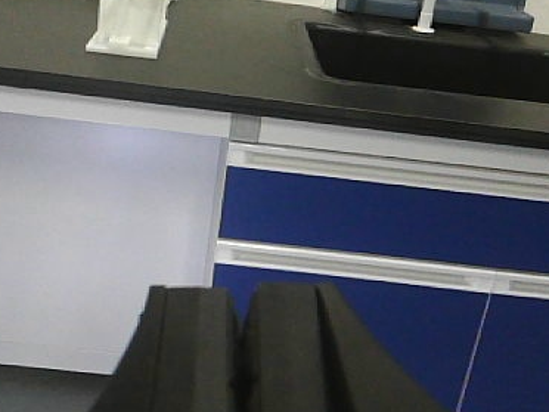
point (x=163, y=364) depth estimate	0.092 m
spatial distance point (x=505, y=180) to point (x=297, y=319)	0.935 m
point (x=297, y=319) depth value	0.104 m
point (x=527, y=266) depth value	1.045 m
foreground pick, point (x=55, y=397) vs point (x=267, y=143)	point (x=267, y=143)
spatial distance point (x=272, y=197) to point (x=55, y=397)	0.711 m
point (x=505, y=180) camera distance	0.988 m
